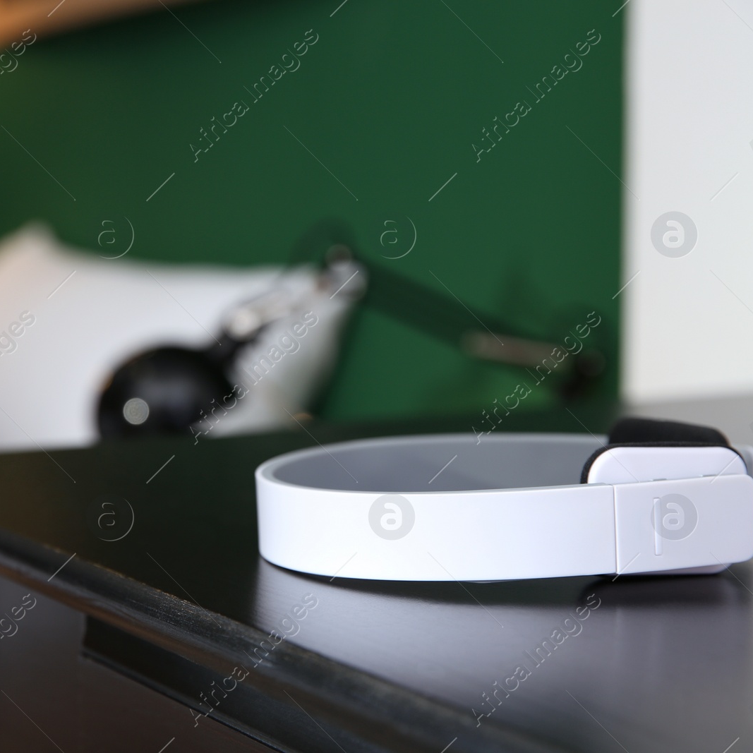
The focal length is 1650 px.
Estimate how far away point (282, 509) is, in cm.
59.3
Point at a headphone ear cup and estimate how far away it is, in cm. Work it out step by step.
Position in the image: (655, 437)
Opposite edges: (584, 461), (723, 434)
Apparent size = sqrt((723 - 584)^2 + (461 - 434)^2) = 142 px
Real size: about 5.4 cm
Distance = focal length * real size / apparent size = 1650 * 5.4 / 142 = 62.7 cm
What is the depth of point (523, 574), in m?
0.57
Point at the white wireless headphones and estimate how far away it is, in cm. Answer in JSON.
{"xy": [514, 504], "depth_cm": 56.3}
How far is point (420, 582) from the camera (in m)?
0.57
